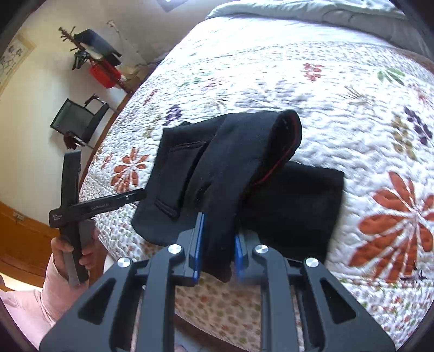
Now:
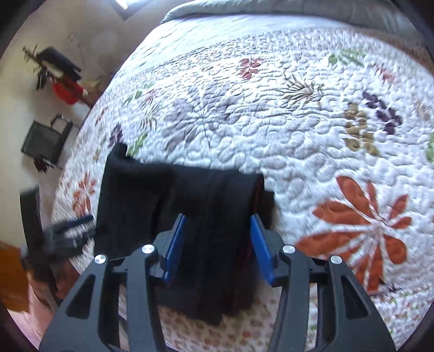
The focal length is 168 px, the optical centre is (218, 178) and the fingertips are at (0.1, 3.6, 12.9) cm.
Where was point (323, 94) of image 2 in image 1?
[375, 104]
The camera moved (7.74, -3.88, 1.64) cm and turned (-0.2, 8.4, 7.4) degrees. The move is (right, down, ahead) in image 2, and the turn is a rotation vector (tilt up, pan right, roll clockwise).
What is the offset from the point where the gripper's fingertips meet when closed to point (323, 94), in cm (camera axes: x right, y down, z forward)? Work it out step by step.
Match in image 1: (375, 104)
Lens distortion: too large to triangulate
Depth by eye ≈ 20.3 cm
Right of the camera ≈ 16.8 cm
Down from the camera ≈ -13.5 cm
Offset = (right, down, depth) - fingertips = (16.8, -13.5, 20.3) - (0.1, 3.6, 12.9) = (16.7, -17.1, 7.4) cm
Would closing now pinch that exact spot? no
